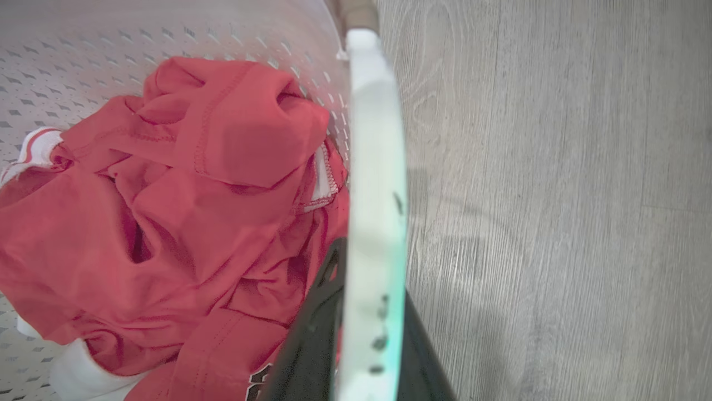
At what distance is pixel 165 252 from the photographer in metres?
0.146

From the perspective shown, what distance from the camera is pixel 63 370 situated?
15.1 cm

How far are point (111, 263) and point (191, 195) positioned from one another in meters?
0.057

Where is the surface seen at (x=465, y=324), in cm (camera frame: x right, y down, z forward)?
(12.6, 14.2, 30.8)

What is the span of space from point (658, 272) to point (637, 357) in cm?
10.2

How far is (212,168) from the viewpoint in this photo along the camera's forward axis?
0.415ft

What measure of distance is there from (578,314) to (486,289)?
0.360ft

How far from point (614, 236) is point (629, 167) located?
0.080 m

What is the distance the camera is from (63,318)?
0.513 feet

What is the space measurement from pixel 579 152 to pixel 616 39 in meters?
0.146

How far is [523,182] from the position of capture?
0.308 m

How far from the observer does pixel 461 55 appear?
1.042 feet

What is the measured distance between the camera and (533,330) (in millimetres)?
304

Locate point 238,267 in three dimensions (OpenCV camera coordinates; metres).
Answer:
(-0.066, 0.039, 0.157)

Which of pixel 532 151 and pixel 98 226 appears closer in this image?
pixel 98 226

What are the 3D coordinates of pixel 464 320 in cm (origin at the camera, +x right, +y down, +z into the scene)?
(12.5, 13.7, 30.8)

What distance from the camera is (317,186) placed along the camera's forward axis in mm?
166

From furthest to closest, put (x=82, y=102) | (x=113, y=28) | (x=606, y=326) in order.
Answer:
(x=606, y=326) > (x=82, y=102) > (x=113, y=28)

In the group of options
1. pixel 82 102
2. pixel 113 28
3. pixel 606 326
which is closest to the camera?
pixel 113 28

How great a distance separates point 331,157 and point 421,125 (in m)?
0.189

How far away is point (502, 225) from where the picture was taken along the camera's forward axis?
30.8 centimetres

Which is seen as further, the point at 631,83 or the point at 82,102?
the point at 631,83

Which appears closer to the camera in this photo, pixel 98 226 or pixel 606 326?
pixel 98 226
